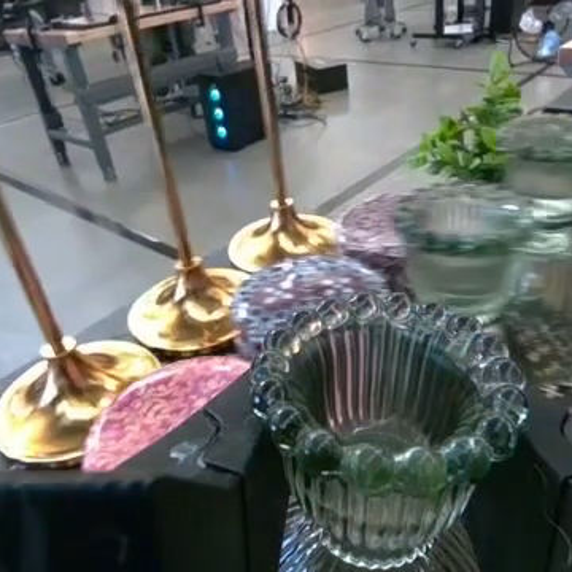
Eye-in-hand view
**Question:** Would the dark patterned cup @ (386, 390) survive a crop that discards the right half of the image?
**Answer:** no

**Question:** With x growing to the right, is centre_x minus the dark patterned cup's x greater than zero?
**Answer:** no

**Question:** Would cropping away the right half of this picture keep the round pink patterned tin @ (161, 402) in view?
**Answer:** yes

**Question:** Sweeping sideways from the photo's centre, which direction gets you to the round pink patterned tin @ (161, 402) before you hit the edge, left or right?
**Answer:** left

